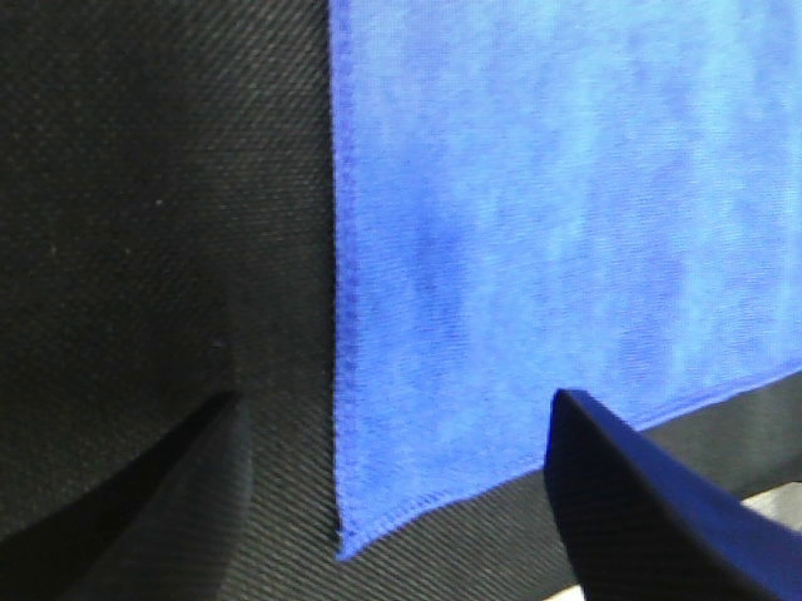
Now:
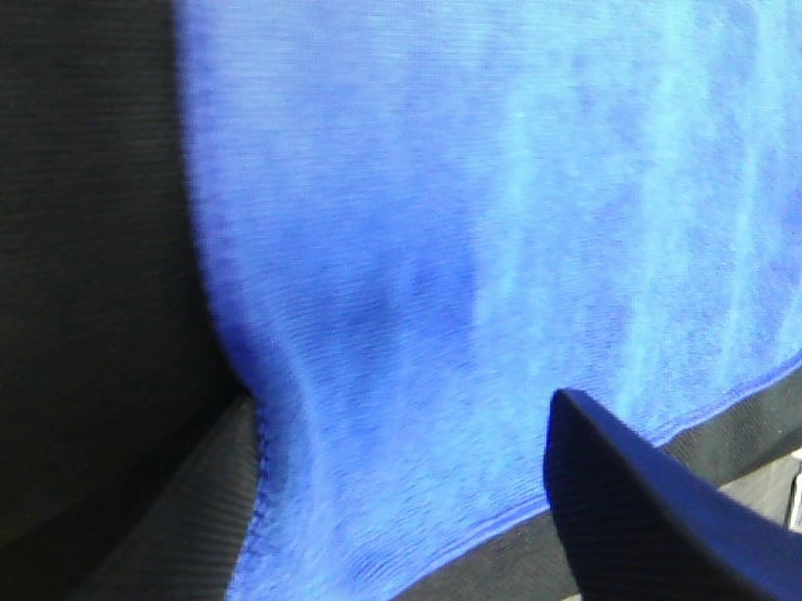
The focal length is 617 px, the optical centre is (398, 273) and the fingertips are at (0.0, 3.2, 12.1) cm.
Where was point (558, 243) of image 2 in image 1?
[618, 198]
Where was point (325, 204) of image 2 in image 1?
[427, 140]
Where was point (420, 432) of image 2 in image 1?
[501, 348]
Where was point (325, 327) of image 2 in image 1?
[426, 242]
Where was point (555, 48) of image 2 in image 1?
[613, 26]
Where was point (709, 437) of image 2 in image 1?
[764, 407]
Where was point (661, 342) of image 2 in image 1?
[715, 305]
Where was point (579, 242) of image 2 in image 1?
[637, 199]
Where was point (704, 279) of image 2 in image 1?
[756, 250]
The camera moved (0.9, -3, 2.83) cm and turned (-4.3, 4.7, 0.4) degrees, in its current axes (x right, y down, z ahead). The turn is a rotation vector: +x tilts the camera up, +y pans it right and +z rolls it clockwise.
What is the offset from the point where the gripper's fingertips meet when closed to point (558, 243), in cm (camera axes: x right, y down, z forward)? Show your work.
In image 1: (618, 198)
Lens distortion: small
Corrected for the turn = (618, 198) rotated by (4.3, -4.7, -0.4) degrees = (564, 152)
Parallax in y = 152 - 243 = -91 px
Pixels from centre = 152 - 273 = -121 px
Depth = (focal length × move down - pixels from centre × move ahead) / parallax = (617 × (-3) - (-121) × 2.83) / (-91) = (-1851 - (-342.43)) / (-91) = -1508.57 / (-91) = 16.6 cm
Right of the camera = (x - centre x) × depth / focal length = (558 - 398) × 16.6 / 617 = 4.3 cm
Down from the camera = (y - centre y) × depth / focal length = (243 - 273) × 16.6 / 617 = -0.8 cm
From the fingertips = (right, down, depth) - fingertips = (4.3, -0.8, 16.6) - (0.0, 3.2, 12.1) = (4.3, -4.0, 4.5) cm
Between the fingers? no
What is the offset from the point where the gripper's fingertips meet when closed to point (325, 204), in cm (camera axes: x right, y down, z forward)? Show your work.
In image 1: (427, 140)
Lens distortion: small
Corrected for the turn = (427, 140) rotated by (4.3, -4.7, -0.4) degrees = (375, 91)
Parallax in y = 91 - 204 = -113 px
Pixels from centre = 91 - 273 = -182 px
Depth = (focal length × move down - pixels from centre × move ahead) / parallax = (617 × (-3) - (-182) × 2.83) / (-113) = (-1851 - (-515.06)) / (-113) = -1335.94 / (-113) = 11.8 cm
Right of the camera = (x - centre x) × depth / focal length = (325 - 398) × 11.8 / 617 = -1.4 cm
Down from the camera = (y - centre y) × depth / focal length = (204 - 273) × 11.8 / 617 = -1.3 cm
From the fingertips = (right, down, depth) - fingertips = (-1.4, -1.3, 11.8) - (0.0, 3.2, 12.1) = (-1.4, -4.5, -0.3) cm
Between the fingers? no
